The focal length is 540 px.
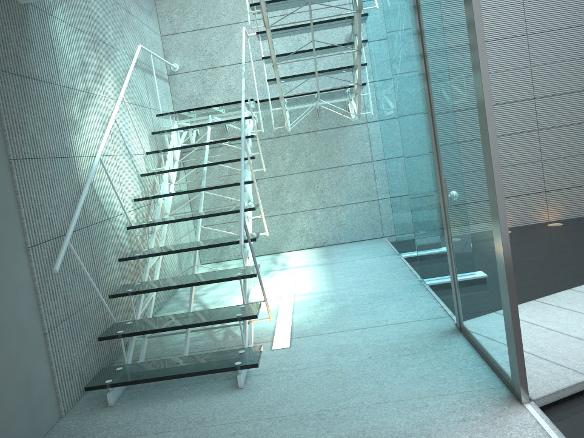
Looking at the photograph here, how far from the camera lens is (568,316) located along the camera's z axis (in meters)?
2.78

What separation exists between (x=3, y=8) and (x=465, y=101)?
7.01ft

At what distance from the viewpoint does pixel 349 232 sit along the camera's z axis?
5.68 m

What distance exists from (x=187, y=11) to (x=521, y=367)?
4.74 metres

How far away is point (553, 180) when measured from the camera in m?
5.38

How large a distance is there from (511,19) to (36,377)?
504 cm

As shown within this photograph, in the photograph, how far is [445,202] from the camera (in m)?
2.71

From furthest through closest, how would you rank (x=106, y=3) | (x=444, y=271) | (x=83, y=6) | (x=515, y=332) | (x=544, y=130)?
(x=544, y=130), (x=106, y=3), (x=83, y=6), (x=444, y=271), (x=515, y=332)

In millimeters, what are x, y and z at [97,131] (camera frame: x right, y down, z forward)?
(-1251, -559, 3420)

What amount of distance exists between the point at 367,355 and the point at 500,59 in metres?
3.78

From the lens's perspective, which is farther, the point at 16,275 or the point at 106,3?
the point at 106,3

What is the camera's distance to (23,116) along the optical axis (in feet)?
8.31

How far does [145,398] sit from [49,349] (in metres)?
0.50

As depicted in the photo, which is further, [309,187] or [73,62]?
[309,187]

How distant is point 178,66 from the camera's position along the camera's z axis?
5487mm

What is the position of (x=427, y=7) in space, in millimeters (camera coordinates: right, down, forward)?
(624, -970, 2438)

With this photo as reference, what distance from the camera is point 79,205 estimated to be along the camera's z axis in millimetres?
2780

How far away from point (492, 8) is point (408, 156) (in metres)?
2.61

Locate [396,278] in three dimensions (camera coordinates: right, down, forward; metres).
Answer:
(0.78, 0.44, 4.00)

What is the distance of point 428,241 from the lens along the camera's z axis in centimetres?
332

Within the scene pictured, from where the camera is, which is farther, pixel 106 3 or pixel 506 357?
pixel 106 3

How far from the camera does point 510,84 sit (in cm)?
526

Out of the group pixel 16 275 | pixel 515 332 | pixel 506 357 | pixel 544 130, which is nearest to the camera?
pixel 515 332
